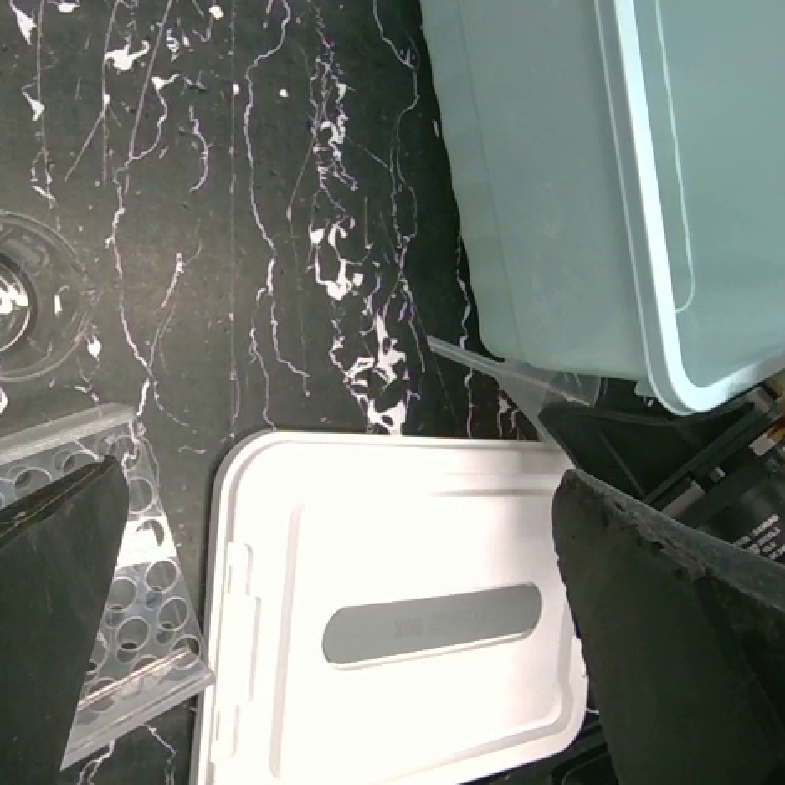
teal bin (x, y)	column 738, row 149
